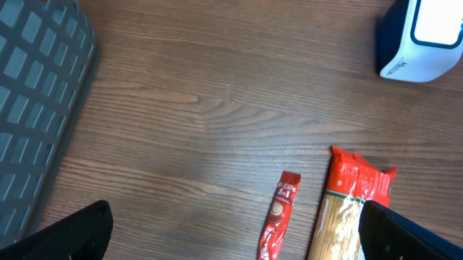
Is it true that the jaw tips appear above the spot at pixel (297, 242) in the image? Yes.
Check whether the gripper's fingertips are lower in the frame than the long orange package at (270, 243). No.
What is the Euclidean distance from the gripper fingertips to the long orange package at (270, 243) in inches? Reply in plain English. Distance is 9.6 inches.
